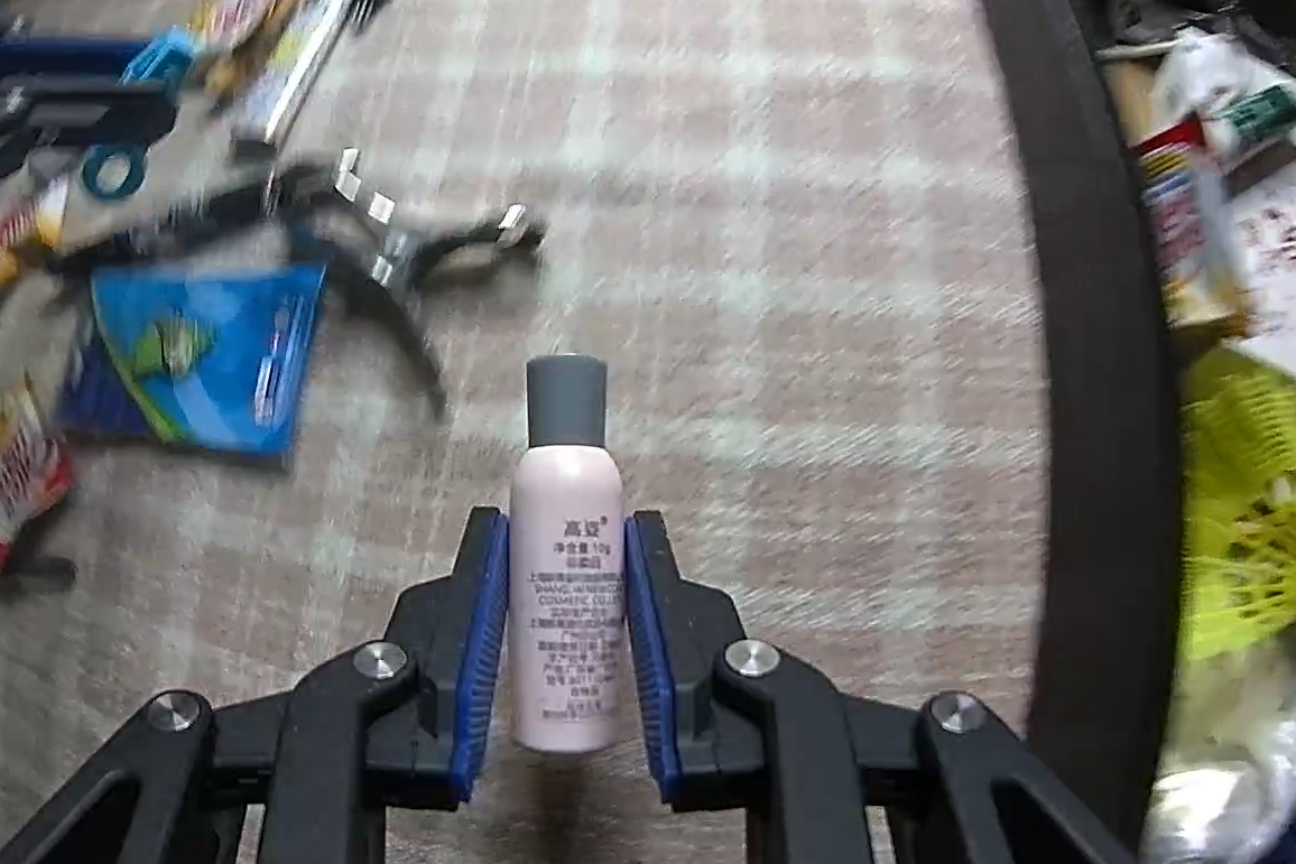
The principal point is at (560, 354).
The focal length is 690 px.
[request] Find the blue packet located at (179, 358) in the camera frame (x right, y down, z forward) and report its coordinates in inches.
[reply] -5.3, 0.1, 8.6
